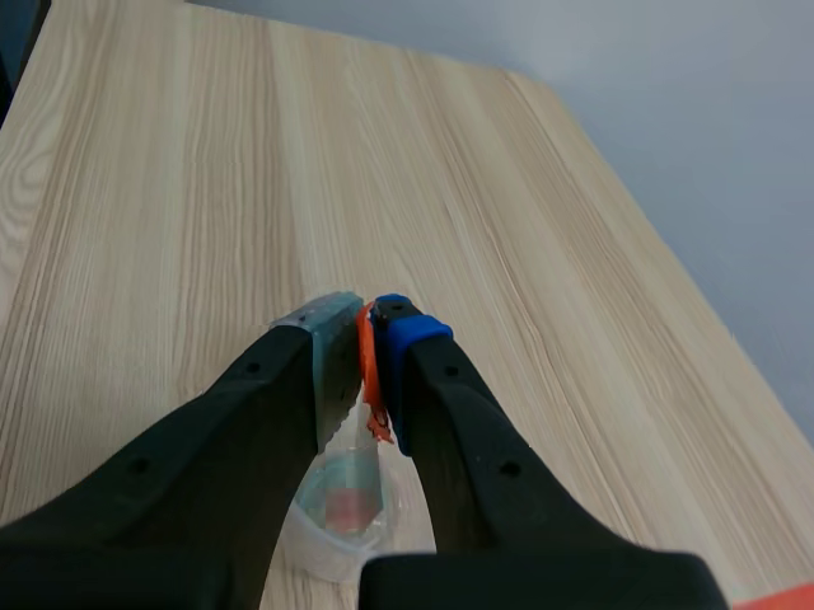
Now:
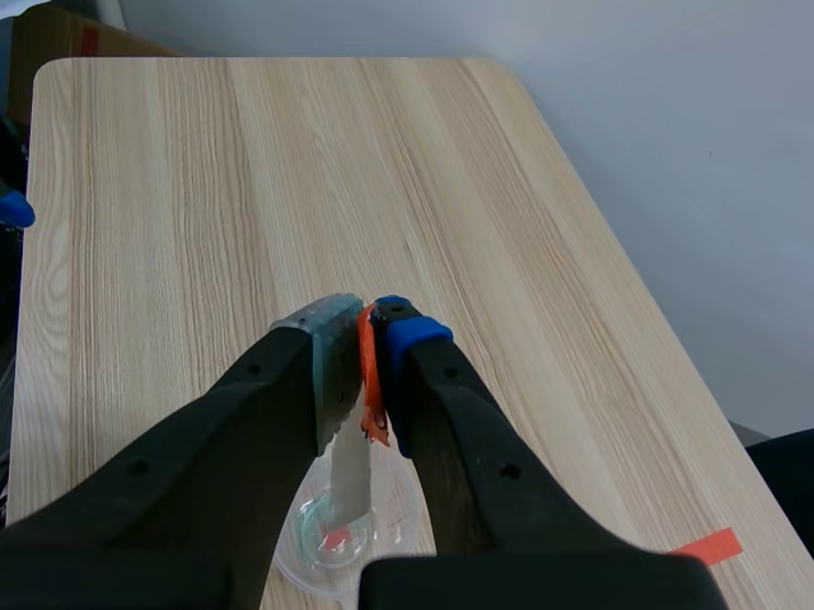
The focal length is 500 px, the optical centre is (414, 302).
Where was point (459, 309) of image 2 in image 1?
[505, 283]
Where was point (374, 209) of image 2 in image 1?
[412, 173]
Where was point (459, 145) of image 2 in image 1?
[503, 136]
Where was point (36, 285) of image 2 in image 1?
[5, 172]
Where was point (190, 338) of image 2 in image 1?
[185, 258]
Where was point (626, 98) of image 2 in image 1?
[667, 127]
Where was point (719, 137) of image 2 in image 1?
[760, 175]
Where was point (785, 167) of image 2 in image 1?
out of view
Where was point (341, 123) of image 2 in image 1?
[381, 95]
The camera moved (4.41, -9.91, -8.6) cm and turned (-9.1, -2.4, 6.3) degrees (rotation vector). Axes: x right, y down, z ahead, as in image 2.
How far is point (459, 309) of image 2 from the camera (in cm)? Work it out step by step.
In image 1: (505, 283)
Lens distortion: small
Without the rotation = (505, 283) rotated by (9.1, 2.4, -6.3) degrees = (522, 190)
Disparity in y = 190 - 309 = -119 px
Pixels from centre = 190 - 302 = -112 px
Depth = (focal length × move down - pixels from centre × move ahead) / disparity = (500 × (-9.91) - (-112) × (-8.6)) / (-119) = (-4955 - 963.2) / (-119) = -5918.2 / (-119) = 49.7 cm
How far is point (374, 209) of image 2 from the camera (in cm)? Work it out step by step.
In image 1: (412, 173)
Lens distortion: small
Without the rotation = (412, 173) rotated by (9.1, 2.4, -6.3) degrees = (414, 84)
Disparity in y = 84 - 209 = -125 px
Pixels from centre = 84 - 302 = -218 px
Depth = (focal length × move down - pixels from centre × move ahead) / disparity = (500 × (-9.91) - (-218) × (-8.6)) / (-125) = (-4955 - 1874.8) / (-125) = -6829.8 / (-125) = 54.6 cm
